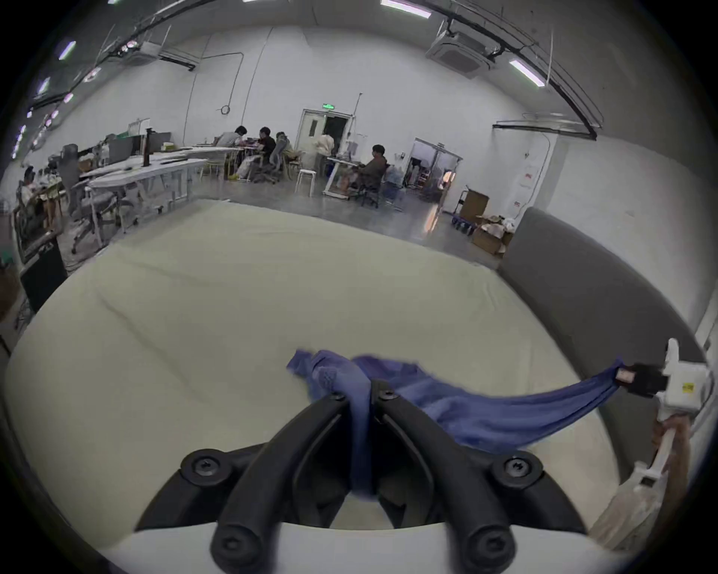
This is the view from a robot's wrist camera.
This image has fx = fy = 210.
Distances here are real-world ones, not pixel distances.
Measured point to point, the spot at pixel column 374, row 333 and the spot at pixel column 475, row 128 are 784.4 cm apart.
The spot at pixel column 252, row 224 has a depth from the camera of 83.6 cm.
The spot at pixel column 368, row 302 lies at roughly 60.2 cm from the camera.
